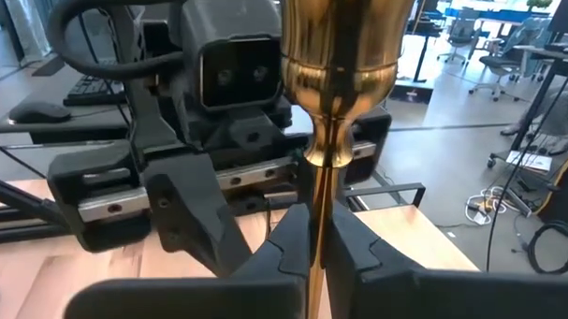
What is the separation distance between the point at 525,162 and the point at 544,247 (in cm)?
96.6

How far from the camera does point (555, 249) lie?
5.622 ft

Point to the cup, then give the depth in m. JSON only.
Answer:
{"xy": [340, 39], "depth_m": 0.068}

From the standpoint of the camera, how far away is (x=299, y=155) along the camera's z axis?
182 mm

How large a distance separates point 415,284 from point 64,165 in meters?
0.156

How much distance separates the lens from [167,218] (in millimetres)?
145

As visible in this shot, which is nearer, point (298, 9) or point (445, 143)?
point (298, 9)

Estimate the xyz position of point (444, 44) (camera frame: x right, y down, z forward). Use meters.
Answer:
(2.743, -1.961, 5.174)

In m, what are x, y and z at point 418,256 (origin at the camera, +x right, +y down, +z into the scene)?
(0.141, 0.102, 0.316)

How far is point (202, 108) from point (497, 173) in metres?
3.014

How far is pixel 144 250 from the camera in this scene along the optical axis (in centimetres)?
48.3

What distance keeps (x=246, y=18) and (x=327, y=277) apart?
0.120m

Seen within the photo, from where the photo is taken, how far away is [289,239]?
0.243 feet

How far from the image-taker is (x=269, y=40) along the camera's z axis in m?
0.143

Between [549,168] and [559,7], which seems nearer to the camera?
[559,7]

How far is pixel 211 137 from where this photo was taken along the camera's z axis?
0.165 meters

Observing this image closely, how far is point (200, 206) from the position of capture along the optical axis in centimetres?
13.1
